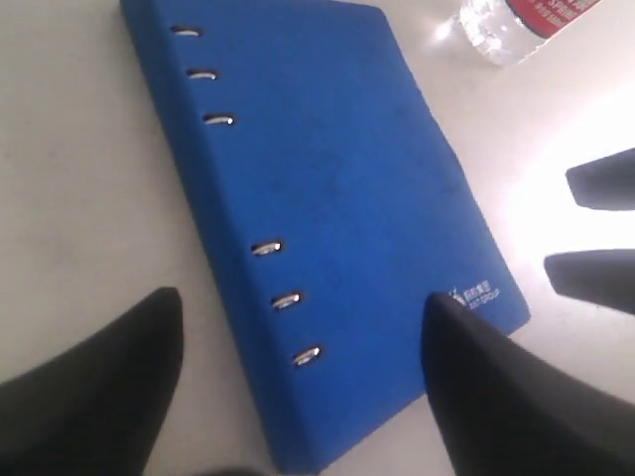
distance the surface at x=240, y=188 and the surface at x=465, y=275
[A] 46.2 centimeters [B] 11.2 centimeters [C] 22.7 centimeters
B
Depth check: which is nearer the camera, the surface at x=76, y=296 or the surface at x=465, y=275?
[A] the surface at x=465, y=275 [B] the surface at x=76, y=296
B
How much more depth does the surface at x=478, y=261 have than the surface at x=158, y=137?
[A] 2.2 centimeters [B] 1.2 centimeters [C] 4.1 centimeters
C
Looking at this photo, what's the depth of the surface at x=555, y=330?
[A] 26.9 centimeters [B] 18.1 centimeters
A
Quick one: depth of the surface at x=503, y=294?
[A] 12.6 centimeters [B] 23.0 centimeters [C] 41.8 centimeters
B
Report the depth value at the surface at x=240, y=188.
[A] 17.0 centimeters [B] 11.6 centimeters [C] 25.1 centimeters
A
